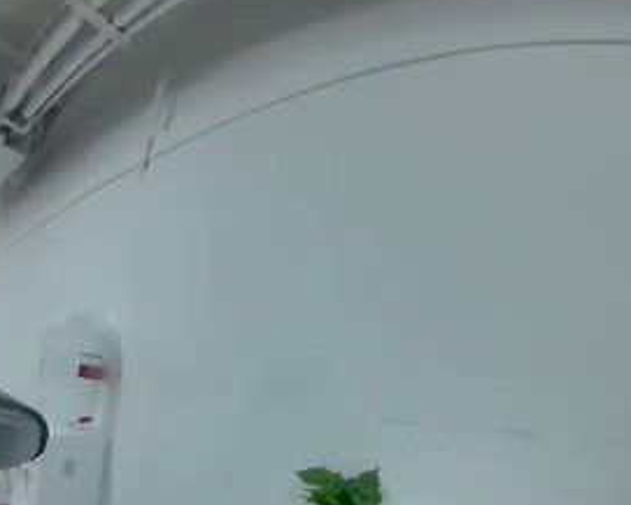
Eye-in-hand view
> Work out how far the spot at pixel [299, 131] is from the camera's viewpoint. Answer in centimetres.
Looks like 122.5 centimetres.
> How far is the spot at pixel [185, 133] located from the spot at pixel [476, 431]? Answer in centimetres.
approx 158.4 centimetres
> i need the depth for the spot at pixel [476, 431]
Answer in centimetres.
Around 63.0 centimetres.
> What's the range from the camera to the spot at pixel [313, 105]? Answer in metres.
About 1.248 metres from the camera.
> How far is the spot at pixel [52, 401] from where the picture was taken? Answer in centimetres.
The camera is 101.0 centimetres from the spot at pixel [52, 401].
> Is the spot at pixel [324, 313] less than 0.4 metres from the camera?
No
